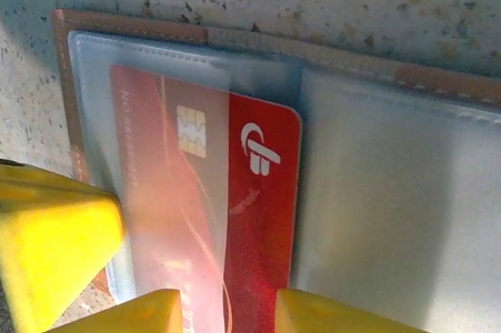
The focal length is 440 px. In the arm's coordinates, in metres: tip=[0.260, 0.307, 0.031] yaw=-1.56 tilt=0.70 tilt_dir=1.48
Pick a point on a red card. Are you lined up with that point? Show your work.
Red card: pixel (259, 212)
Where the gripper would land if it went straight down: (256, 285)
Offset right in the image ≈ -0.001 m
Offset up in the image ≈ 0.019 m
Image right, in the arm's axes = (cos(yaw), sin(yaw)) = (cos(-1.56), sin(-1.56)) = (0.011, -1.000)
Image up, in the arm's axes = (-sin(yaw), cos(yaw)) = (1.000, 0.011)
Move = offset right * image right + offset up * image up = -0.001 * (0.011, -1.000) + 0.019 * (1.000, 0.011) = (0.019, 0.001) m
New position = tip + move = (0.260, 0.307) + (0.019, 0.001) = (0.279, 0.308) m
Distance to move = sqrt(0.019^2 + 0.001^2) = 0.019 m
Lined up (within 0.02 m)? 0.019 < 0.02, so yes
